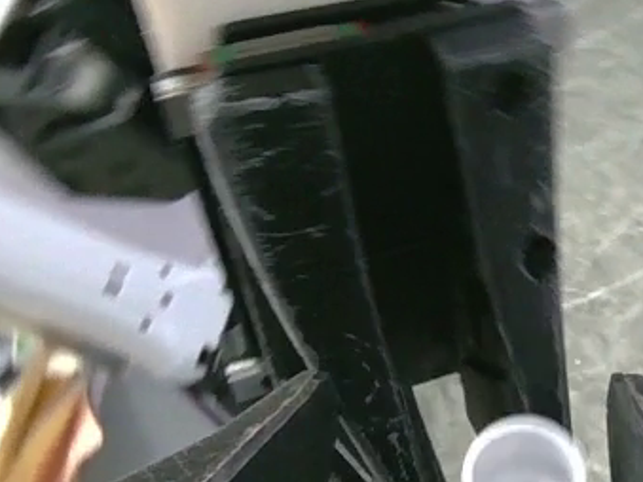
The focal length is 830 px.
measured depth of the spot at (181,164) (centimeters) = 27.4
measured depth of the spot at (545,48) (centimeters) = 14.7
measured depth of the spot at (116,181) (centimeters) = 29.2
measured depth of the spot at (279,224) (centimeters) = 15.0
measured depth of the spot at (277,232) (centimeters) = 15.0
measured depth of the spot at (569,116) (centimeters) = 62.0
